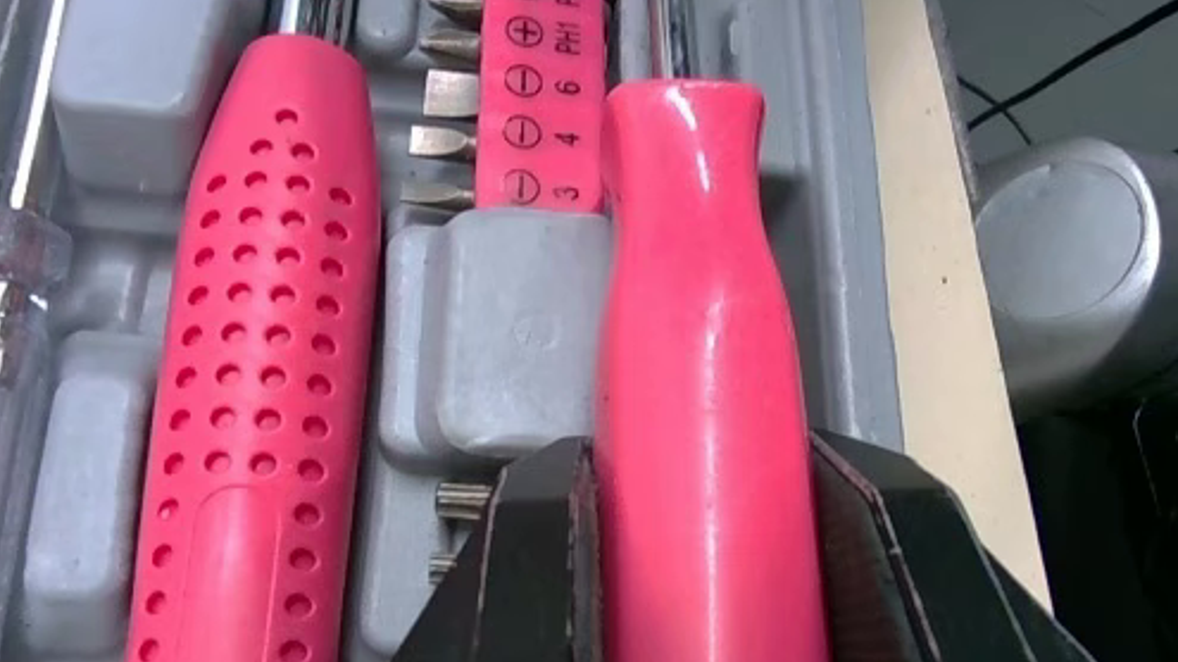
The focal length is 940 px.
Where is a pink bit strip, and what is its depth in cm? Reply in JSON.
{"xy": [541, 63], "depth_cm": 11.9}
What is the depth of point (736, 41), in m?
0.124
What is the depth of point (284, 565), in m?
0.092
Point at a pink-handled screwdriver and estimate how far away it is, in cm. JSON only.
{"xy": [696, 313], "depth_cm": 8.7}
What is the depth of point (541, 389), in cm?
9.9
